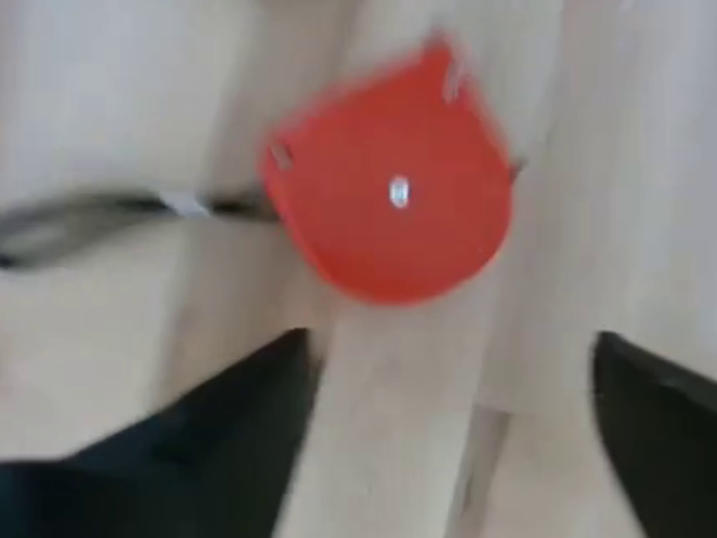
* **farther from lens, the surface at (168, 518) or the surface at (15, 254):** The surface at (15, 254).
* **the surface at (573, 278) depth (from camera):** 14.8 centimetres.
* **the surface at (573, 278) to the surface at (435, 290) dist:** 4.8 centimetres.
